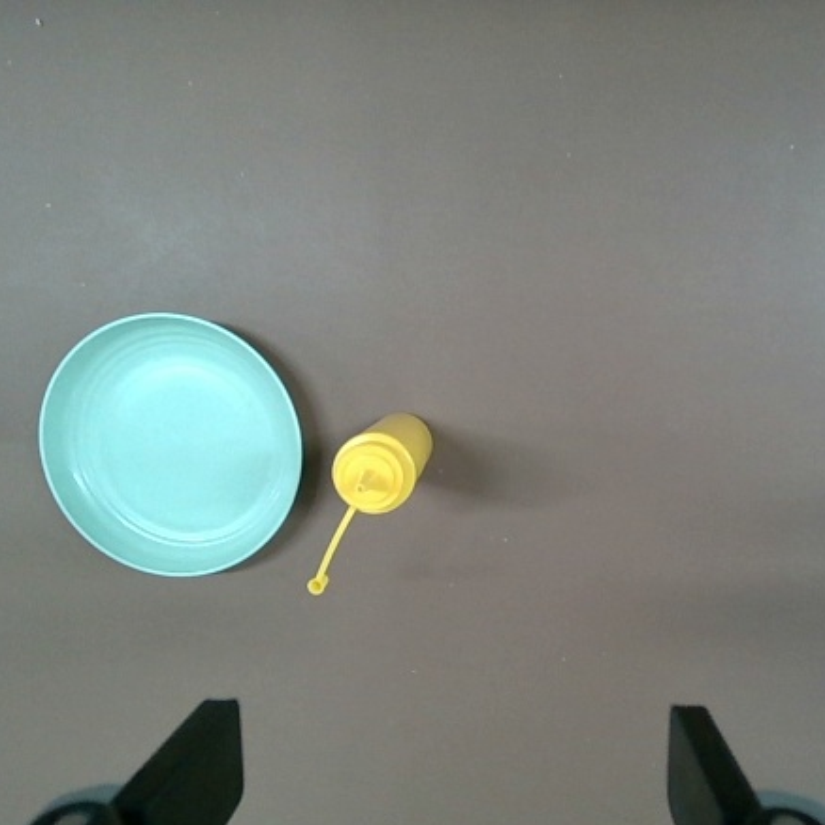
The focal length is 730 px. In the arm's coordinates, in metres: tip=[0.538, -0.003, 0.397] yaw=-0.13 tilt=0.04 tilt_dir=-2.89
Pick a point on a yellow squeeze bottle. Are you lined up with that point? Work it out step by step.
Yellow squeeze bottle: pixel (381, 462)
Where the gripper would land: (509, 465)
Gap right in the picture ≈ -0.067 m
Gap up in the picture ≈ 0.025 m
Picture right, in the arm's axes = (cos(yaw), sin(yaw)) = (cos(-0.13), sin(-0.13)) = (0.992, -0.130)
Picture up, in the arm's axes = (-sin(yaw), cos(yaw)) = (0.130, 0.992)
Move = gap right × picture right + gap up × picture up = -0.067 × (0.992, -0.130) + 0.025 × (0.130, 0.992) = (-0.063, 0.034) m
Goal = tip + move = (0.538, -0.003) + (-0.063, 0.034) = (0.475, 0.031) m
Distance to move = √((-0.063)² + 0.034²) = 0.072 m
Lined up (within 0.02 m)? 0.072 ≥ 0.02, so no
